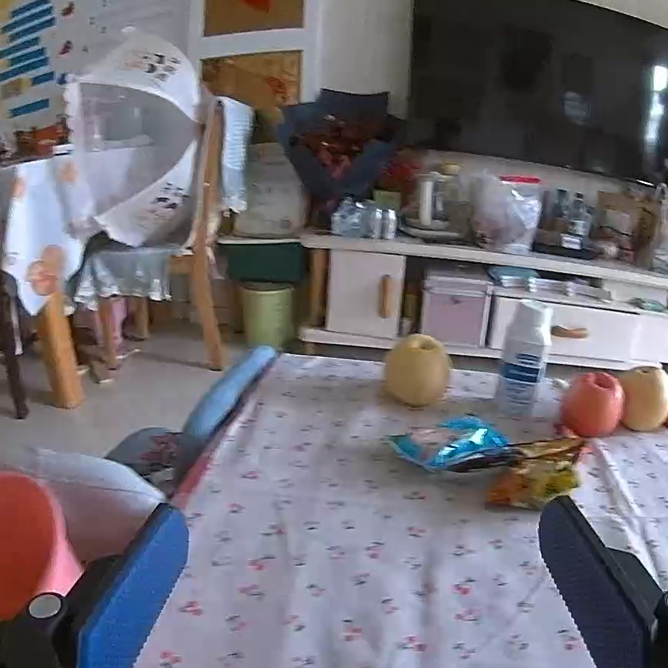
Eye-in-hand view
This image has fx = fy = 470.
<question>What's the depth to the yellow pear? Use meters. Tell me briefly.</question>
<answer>Roughly 0.521 meters.</answer>
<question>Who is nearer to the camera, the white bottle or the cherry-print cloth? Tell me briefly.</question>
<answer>Looks like the cherry-print cloth.</answer>
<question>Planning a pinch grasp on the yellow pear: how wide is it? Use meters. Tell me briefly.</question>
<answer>Probably around 0.074 meters.</answer>
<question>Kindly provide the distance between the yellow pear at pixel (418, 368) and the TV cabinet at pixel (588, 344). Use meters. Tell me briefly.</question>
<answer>It's about 1.238 meters.</answer>
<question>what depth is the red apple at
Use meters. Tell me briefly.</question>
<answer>Roughly 0.474 meters from the viewpoint.</answer>
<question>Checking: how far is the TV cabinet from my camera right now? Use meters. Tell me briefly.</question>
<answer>Roughly 1.517 meters from the viewpoint.</answer>
